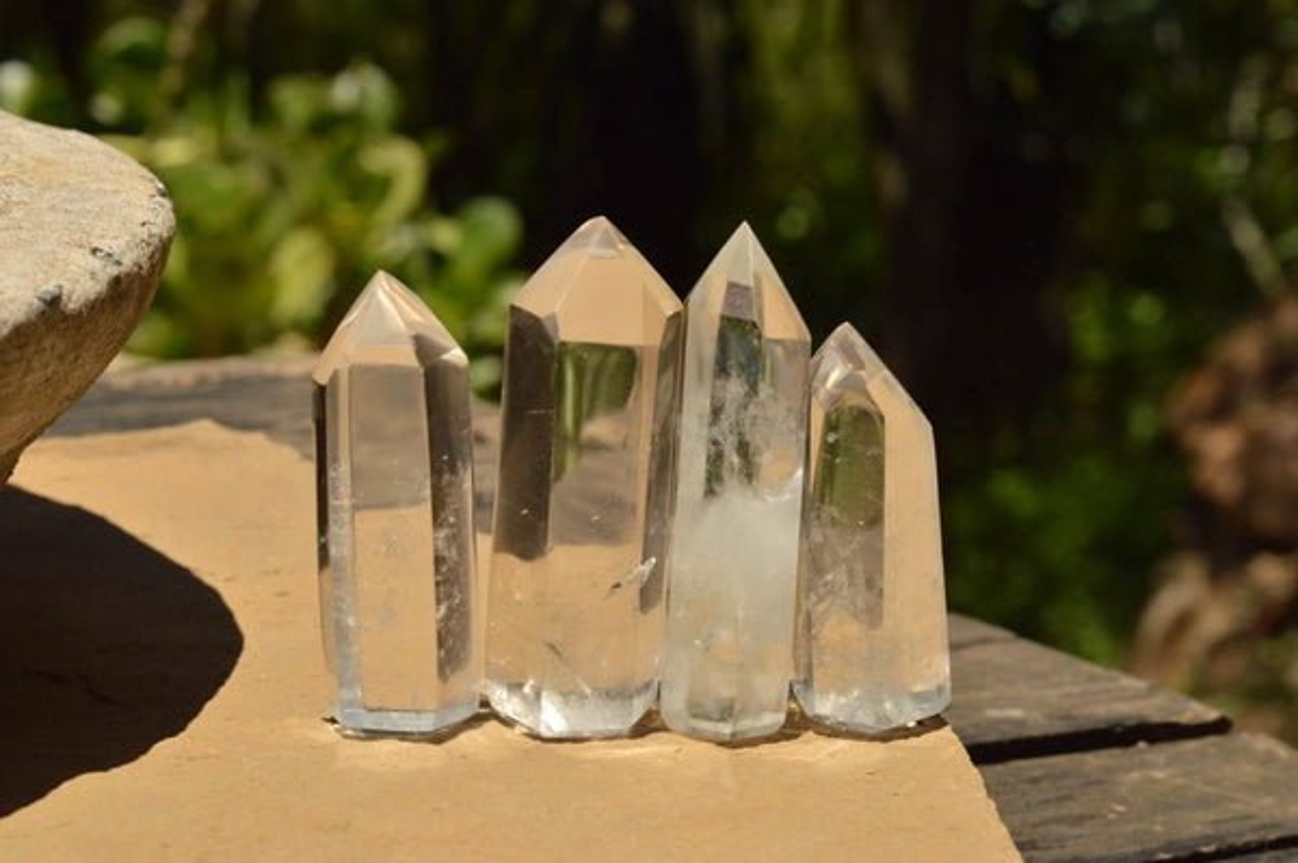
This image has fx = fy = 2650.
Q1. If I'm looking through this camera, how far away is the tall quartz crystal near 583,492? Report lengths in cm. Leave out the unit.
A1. 38.0

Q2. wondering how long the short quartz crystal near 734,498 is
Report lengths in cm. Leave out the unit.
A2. 7.5

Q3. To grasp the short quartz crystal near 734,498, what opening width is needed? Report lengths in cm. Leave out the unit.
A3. 1.8

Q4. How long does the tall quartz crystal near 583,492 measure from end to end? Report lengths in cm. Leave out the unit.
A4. 7.4

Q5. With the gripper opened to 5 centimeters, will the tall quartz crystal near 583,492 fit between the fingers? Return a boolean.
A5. true

